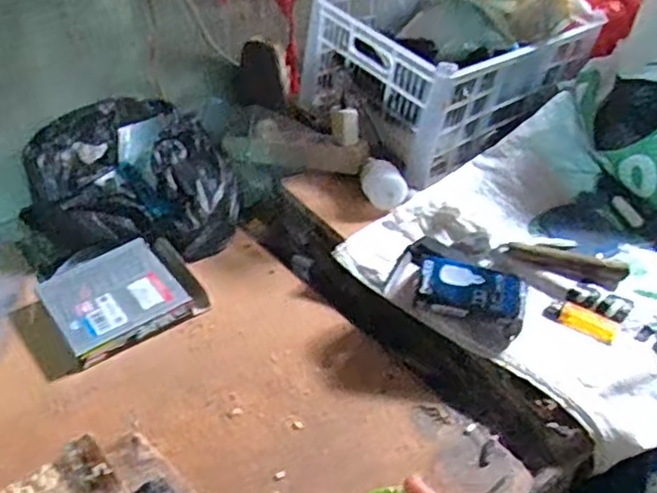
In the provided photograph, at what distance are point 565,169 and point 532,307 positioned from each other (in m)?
0.29

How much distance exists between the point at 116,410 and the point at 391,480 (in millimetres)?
286

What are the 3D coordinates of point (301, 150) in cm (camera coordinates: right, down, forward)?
(-4.0, -14.0, 94.0)

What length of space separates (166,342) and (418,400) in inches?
11.49

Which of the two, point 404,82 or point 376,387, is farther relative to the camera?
point 404,82

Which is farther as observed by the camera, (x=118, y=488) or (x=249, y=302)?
(x=249, y=302)

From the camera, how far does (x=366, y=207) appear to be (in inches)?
34.55

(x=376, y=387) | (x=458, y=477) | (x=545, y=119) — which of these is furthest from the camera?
(x=545, y=119)

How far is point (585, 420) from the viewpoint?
0.65 metres

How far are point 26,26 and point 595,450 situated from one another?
79.8 cm

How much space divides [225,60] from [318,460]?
2.007ft

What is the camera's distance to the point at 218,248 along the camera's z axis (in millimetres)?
855

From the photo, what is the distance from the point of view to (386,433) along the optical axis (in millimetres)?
637

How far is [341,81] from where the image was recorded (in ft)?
3.22

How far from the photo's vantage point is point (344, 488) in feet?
1.93

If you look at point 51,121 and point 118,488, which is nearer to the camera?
point 118,488

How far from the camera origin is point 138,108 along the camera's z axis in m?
0.92

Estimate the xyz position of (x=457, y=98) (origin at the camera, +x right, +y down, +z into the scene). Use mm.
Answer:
(174, -200, 859)

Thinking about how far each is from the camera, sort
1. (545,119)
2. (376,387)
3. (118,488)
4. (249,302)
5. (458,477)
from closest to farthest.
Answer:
1. (118,488)
2. (458,477)
3. (376,387)
4. (249,302)
5. (545,119)

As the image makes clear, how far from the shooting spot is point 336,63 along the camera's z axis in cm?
97.0

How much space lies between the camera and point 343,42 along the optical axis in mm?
928

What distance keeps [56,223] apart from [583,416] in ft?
2.19

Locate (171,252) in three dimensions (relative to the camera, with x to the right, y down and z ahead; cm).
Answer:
(-20.0, 0.7, 81.7)
